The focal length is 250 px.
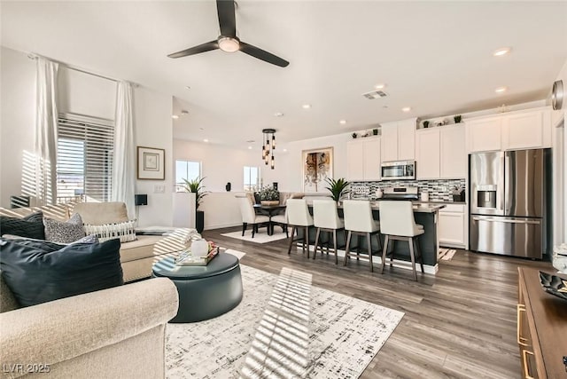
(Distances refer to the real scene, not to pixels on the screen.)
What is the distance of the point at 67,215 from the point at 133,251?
0.87m

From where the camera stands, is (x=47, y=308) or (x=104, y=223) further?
(x=104, y=223)

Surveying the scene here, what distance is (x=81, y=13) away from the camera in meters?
2.25

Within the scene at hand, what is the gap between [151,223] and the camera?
13.3 feet

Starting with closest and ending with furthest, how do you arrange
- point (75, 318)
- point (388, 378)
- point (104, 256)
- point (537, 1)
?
point (75, 318), point (104, 256), point (388, 378), point (537, 1)

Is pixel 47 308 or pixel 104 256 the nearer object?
pixel 47 308

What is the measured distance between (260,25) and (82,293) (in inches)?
98.7

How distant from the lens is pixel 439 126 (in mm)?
5172

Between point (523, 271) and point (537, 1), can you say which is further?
point (537, 1)

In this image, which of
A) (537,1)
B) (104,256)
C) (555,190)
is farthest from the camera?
(555,190)

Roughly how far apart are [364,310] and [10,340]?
93.6 inches

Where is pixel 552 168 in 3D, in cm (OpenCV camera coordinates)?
(426, -34, 392)

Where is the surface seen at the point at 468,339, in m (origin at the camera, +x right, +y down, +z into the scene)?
(1.42, 1.15, 1.90)

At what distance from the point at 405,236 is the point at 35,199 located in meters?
4.62

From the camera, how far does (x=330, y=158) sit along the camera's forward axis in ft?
23.1

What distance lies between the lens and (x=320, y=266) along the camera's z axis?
12.3ft

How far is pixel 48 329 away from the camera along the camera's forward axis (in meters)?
0.77

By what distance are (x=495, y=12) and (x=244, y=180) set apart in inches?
328

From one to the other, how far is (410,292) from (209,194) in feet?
19.9

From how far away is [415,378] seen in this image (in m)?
1.51

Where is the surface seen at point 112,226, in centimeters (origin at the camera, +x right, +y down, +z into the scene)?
(-203, 44, 293)

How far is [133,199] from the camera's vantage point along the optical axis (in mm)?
3750

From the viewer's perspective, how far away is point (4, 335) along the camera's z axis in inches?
27.2
